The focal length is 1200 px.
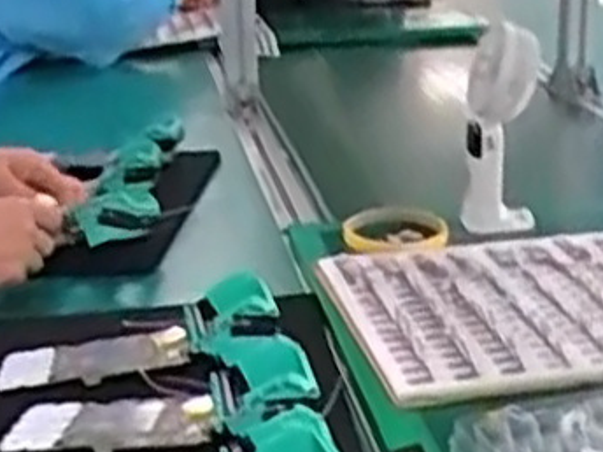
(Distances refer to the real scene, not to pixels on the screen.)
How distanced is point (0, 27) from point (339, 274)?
172.6cm

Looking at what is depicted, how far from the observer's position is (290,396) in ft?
2.366

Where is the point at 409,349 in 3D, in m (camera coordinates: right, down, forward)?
(0.075, 0.086, 0.840)

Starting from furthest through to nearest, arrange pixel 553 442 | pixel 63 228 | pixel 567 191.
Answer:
1. pixel 567 191
2. pixel 63 228
3. pixel 553 442

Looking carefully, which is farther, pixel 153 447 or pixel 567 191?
pixel 567 191

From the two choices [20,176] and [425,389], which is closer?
[425,389]

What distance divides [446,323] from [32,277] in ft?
1.404

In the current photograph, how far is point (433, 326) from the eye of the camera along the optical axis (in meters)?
0.875

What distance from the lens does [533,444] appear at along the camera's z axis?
69.8 centimetres

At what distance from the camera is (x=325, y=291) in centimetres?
102.0

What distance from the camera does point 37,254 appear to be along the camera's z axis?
112.2 centimetres

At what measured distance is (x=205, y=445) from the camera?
718 mm

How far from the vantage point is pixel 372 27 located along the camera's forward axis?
289.1 centimetres

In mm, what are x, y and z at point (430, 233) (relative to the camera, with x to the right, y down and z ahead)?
(117, 7, 1091)

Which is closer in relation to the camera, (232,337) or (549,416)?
(549,416)

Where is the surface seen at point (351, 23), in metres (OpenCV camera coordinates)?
(0.117, -0.473, 2.811)

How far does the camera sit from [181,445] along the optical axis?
740mm

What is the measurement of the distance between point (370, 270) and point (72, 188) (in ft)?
1.174

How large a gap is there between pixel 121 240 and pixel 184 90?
1.149m

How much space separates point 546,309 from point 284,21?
5.767 ft

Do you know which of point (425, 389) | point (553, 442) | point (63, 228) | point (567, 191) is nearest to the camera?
point (553, 442)

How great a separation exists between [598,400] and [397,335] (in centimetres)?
17.9

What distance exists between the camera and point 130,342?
0.883 meters
